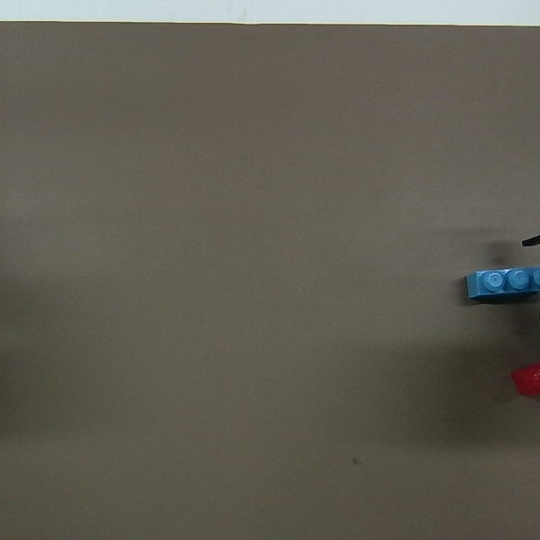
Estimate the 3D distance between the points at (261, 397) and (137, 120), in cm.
41.0
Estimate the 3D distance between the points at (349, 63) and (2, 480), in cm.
72.2
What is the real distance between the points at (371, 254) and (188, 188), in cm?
26.2
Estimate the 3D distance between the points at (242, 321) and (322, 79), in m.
0.35
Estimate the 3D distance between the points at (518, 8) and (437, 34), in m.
0.12
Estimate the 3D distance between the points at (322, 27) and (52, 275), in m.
0.50
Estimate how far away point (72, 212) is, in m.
0.88
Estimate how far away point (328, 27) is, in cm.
89.5
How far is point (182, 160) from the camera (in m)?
0.88
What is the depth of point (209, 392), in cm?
84.2
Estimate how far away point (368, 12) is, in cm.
90.5
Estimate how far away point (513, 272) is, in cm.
81.1
